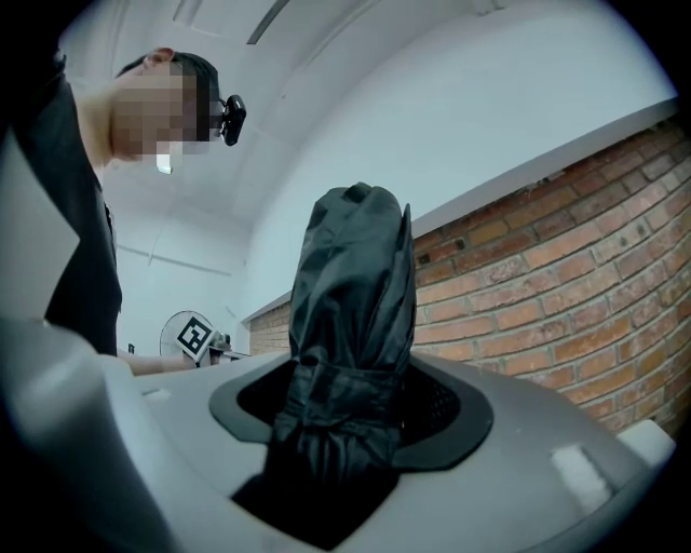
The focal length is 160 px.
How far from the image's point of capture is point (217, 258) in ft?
6.88

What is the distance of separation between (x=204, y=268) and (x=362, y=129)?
2.62 metres

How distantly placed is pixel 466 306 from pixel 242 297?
245.6 centimetres

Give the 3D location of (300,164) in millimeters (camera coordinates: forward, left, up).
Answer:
(1299, 454, 1000)

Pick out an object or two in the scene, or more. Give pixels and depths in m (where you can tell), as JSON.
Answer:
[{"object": "umbrella", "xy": [354, 292], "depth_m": 0.081}, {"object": "band", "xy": [350, 381]}]

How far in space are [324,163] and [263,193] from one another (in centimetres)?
172.9

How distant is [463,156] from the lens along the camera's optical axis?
12.24 inches

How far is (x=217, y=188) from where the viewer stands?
1.89m

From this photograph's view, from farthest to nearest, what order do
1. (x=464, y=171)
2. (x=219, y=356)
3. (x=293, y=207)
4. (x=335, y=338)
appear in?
(x=293, y=207) → (x=464, y=171) → (x=219, y=356) → (x=335, y=338)

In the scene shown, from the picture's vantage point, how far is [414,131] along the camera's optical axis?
433 mm

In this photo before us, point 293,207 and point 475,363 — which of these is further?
point 293,207

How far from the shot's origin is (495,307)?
325mm

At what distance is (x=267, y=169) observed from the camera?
1.75 m

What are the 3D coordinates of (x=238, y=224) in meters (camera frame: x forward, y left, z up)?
(2.476, 1.974, 0.873)

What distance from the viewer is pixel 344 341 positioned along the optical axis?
77 millimetres

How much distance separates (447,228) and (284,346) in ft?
4.04

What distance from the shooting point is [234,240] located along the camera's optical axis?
236.9cm
